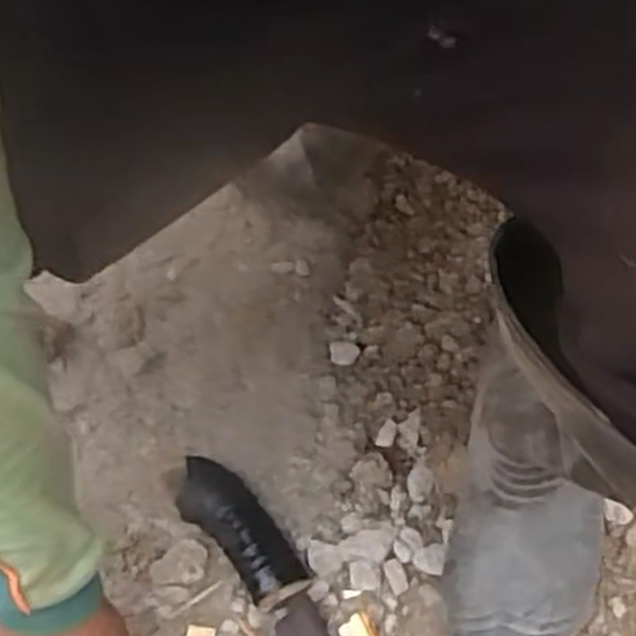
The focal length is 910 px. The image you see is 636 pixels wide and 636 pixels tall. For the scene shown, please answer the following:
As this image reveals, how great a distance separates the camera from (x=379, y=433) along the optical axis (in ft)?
2.318

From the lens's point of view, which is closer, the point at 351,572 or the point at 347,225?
the point at 351,572

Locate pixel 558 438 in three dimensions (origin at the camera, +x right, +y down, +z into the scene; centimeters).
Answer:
(13.7, 6.9, 50.4)

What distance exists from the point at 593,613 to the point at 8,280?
0.436 meters

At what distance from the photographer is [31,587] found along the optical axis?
511 millimetres

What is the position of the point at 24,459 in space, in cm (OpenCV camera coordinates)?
(-14.8, 7.3, 47.7)

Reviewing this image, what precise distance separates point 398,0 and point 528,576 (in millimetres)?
376

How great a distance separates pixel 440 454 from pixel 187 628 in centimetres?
22.7

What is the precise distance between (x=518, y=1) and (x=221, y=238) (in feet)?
1.430

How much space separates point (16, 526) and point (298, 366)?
285 mm

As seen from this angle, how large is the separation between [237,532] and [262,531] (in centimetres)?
1.8

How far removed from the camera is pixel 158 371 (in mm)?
737

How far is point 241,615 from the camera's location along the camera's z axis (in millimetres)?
656

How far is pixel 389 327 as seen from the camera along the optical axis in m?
0.735

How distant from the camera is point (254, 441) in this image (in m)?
0.707

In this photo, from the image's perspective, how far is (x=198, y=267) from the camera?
29.96 inches

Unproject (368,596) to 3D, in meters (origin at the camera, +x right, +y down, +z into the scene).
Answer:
(0.037, 0.205, 0.653)

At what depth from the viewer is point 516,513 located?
1.957 feet

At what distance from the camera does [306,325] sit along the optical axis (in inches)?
29.13
